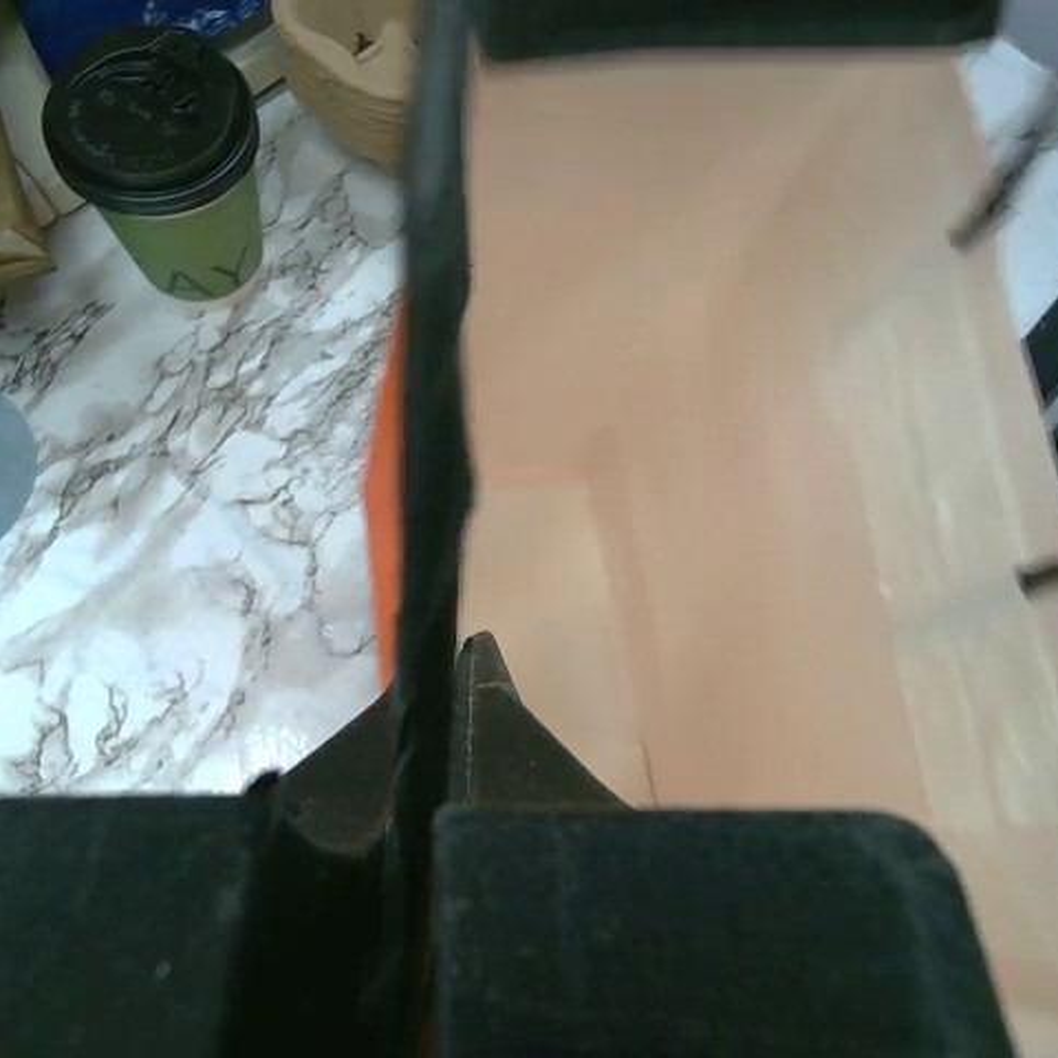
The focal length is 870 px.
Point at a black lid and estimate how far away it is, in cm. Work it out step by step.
Position in the image: (150, 115)
Edges: (46, 146), (250, 96)
Size in the image = sqrt((250 - 46)**2 + (146 - 96)**2) = 210 px
True size ~ 8.7 cm
Depth = focal length * true size / size in the image = 870 * 8.7 / 210 = 36.0 cm
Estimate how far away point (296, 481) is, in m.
0.44
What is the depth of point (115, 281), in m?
0.47
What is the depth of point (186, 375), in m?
0.46
